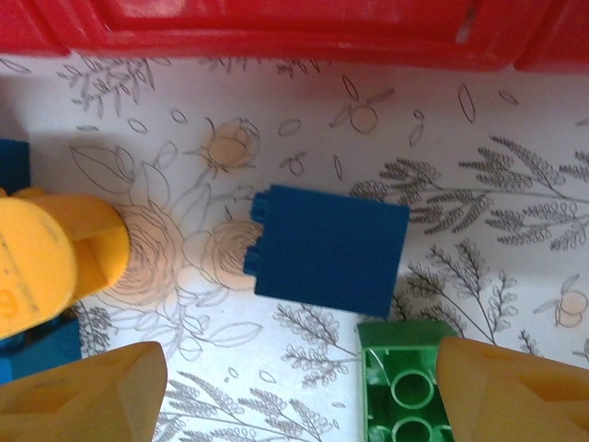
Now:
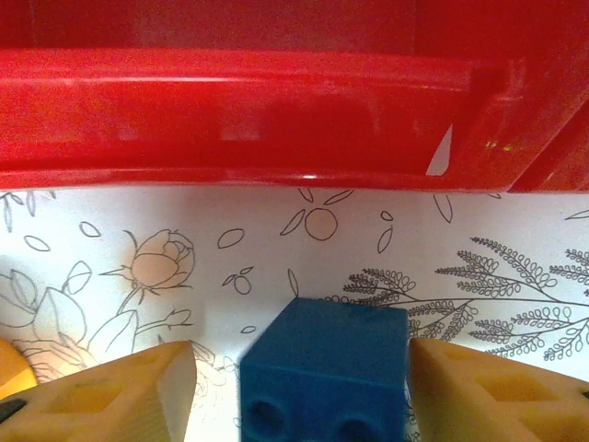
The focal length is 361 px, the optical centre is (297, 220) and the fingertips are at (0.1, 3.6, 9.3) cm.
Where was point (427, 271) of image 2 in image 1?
[451, 164]
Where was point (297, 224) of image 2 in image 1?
[344, 118]
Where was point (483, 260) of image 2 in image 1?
[500, 157]
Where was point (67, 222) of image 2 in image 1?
[162, 109]
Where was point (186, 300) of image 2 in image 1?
[250, 178]
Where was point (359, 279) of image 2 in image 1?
[393, 167]
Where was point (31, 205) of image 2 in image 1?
[136, 95]
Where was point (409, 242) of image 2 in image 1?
[436, 138]
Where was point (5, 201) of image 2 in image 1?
[117, 91]
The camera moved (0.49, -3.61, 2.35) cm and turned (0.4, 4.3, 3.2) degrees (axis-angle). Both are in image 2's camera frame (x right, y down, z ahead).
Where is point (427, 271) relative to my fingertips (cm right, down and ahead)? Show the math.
In image 1: (451, 164)
Lens distortion: small
Without the rotation = (451, 164) rotated by (-0.4, -4.3, -3.2) degrees = (417, 161)
Disparity in y = 161 − 271 = -110 px
Pixels from centre = 161 − 220 = -59 px
Depth = (focal length × move down − pixels from centre × move ahead) / disparity = (361 × (-3.61) − (-59) × 2.35) / (-110) = (-1303.21 − (-138.65)) / (-110) = -1164.56 / (-110) = 10.6 cm
Right of the camera = (x − centre x) × depth / focal length = (427 − 297) × 10.6 / 361 = 3.8 cm
Down from the camera = (y − centre y) × depth / focal length = (271 − 220) × 10.6 / 361 = 1.5 cm
From the fingertips = (right, down, depth) − fingertips = (3.8, 1.5, 10.6) − (0.1, 3.6, 9.3) = (3.7, -2.1, 1.3) cm
Would closing now pinch that exact spot? no
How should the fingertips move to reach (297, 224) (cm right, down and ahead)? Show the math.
In image 1: (344, 118)
Lens distortion: small
Without the rotation = (344, 118) rotated by (-0.4, -4.3, -3.2) degrees = (311, 120)
Disparity in y = 120 − 224 = -104 px
Pixels from centre = 120 − 220 = -100 px
Depth = (focal length × move down − pixels from centre × move ahead) / disparity = (361 × (-3.61) − (-100) × 2.35) / (-104) = (-1303.21 − (-235)) / (-104) = -1068.21 / (-104) = 10.3 cm
Right of the camera = (x − centre x) × depth / focal length = (297 − 297) × 10.3 / 361 = 0.0 cm
Down from the camera = (y − centre y) × depth / focal length = (224 − 220) × 10.3 / 361 = 0.1 cm
From the fingertips = (right, down, depth) − fingertips = (0.0, 0.1, 10.3) − (0.1, 3.6, 9.3) = (-0.1, -3.5, 1.0) cm
Would closing now pinch that exact spot? no
